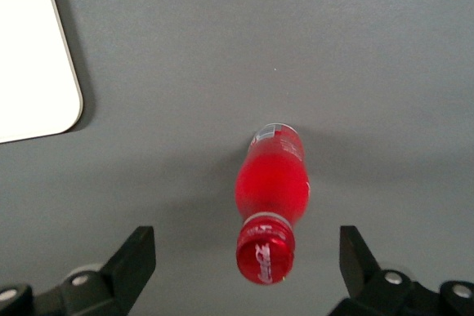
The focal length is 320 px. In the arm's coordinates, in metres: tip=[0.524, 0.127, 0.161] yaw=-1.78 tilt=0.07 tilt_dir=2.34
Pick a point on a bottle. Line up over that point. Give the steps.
Bottle: pixel (271, 193)
Going straight down, the gripper lands at: (243, 231)
Error right in the picture ~ 0.014 m
Error up in the picture ~ 0.010 m
Picture right, in the arm's axes = (cos(yaw), sin(yaw)) = (cos(-1.78), sin(-1.78)) = (-0.208, -0.978)
Picture up, in the arm's axes = (-sin(yaw), cos(yaw)) = (0.978, -0.208)
Move = error right * picture right + error up * picture up = 0.014 * (-0.208, -0.978) + 0.010 * (0.978, -0.208) = (0.007, -0.016) m
Goal = tip + move = (0.524, 0.127) + (0.007, -0.016) = (0.531, 0.111) m
Length of the move = sqrt(0.007**2 + (-0.016)**2) = 0.017 m
Lined up before moving (within 0.02 m)? 0.017 < 0.02, so yes
